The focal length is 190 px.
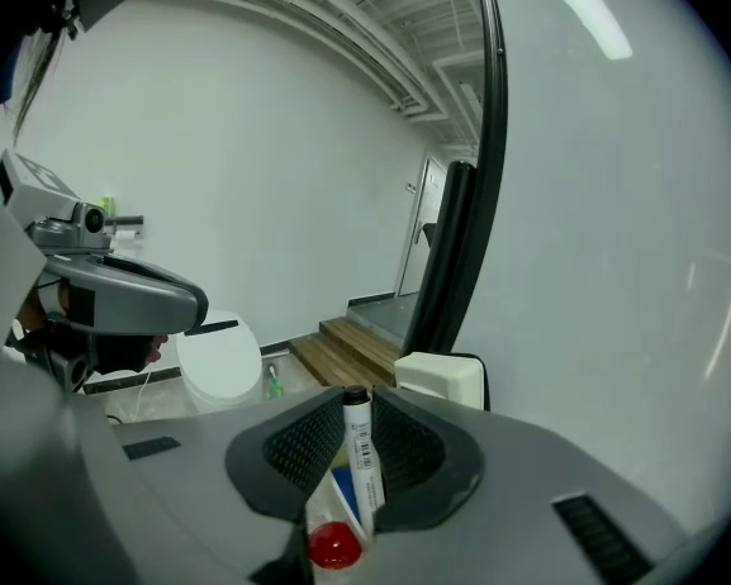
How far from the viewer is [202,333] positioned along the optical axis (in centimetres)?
86.0

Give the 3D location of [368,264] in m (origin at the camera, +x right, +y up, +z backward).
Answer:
(0.029, 0.315, -2.101)

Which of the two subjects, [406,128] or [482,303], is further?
[406,128]

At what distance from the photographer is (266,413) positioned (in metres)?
0.07

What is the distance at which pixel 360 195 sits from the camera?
1717 mm

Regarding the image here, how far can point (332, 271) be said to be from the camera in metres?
1.77

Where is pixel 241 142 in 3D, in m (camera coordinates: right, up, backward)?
(-0.767, 0.940, -0.875)

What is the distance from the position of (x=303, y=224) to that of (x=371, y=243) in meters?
0.84

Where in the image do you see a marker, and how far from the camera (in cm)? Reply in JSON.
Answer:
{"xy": [360, 455], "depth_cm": 9.6}

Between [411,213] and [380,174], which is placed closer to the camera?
[380,174]

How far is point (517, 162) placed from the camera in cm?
8.9

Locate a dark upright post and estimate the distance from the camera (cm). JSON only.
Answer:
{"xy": [452, 245], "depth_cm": 12.7}

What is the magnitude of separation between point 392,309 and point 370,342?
28.91 inches

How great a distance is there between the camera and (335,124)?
1265 mm

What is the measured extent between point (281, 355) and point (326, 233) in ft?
3.73

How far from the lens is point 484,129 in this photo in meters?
0.10

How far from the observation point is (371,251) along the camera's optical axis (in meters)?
2.08

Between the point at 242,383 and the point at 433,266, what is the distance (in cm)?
90.9

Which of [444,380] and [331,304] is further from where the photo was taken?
[331,304]
